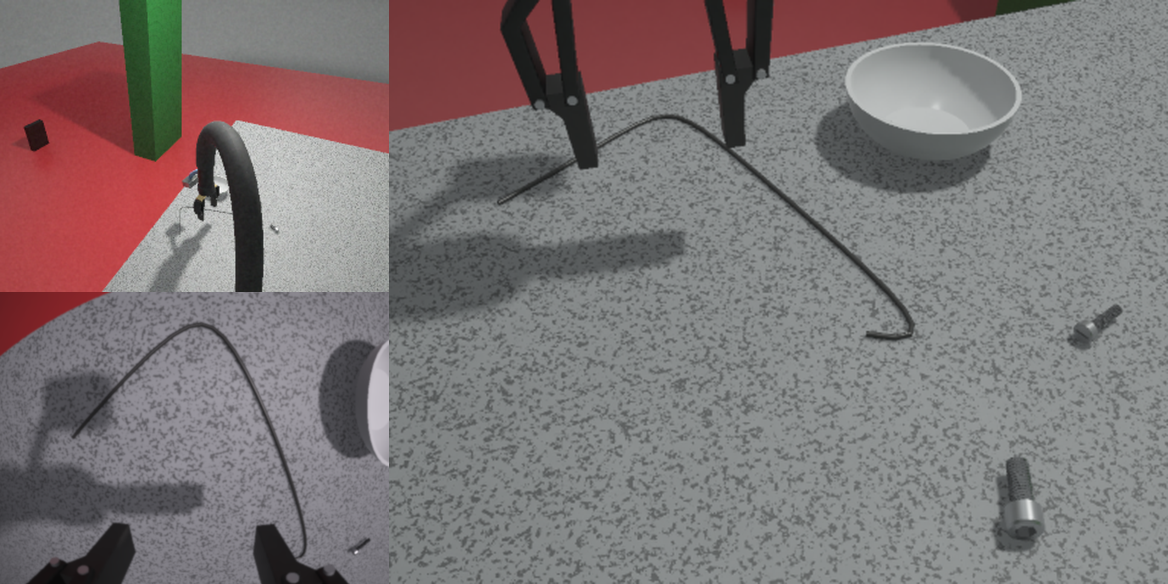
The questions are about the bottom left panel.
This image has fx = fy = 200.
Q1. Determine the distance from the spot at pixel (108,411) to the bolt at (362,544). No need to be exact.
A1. 315 mm

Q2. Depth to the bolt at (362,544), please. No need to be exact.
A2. 172 mm

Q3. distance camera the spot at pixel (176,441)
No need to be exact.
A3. 146 mm

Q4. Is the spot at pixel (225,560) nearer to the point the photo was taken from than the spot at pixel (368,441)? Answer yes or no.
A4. no

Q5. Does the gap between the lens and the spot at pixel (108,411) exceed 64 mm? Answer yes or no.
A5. yes

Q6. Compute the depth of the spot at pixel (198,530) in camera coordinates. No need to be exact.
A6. 165 mm

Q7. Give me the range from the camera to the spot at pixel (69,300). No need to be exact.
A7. 699 mm

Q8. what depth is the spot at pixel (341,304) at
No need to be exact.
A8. 117 mm

